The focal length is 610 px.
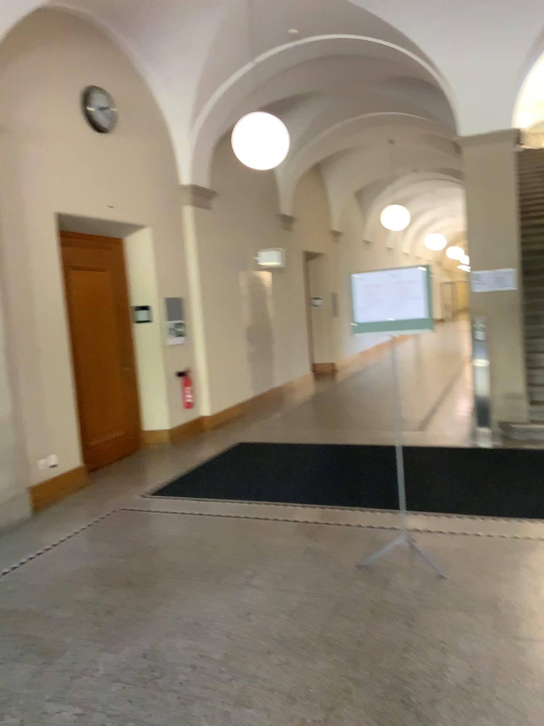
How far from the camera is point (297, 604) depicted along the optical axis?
3281 millimetres

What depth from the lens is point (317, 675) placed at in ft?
8.75

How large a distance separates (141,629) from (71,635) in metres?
0.37

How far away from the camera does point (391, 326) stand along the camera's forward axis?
368 cm

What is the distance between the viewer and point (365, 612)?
3.14 m

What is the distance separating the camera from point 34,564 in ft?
13.3

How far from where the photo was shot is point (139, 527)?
457 centimetres

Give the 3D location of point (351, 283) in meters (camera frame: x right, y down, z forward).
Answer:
(0.49, -0.43, 3.67)

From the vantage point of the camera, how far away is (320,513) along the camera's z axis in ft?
15.1

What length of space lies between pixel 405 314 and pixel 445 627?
1695 mm

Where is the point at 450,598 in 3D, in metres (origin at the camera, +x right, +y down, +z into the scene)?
(0.95, 1.29, 3.22)

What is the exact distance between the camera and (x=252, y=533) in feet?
14.2

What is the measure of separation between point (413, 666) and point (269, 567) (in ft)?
4.13

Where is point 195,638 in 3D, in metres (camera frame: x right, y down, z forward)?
(-0.37, 1.41, 3.02)

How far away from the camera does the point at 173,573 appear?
3766mm
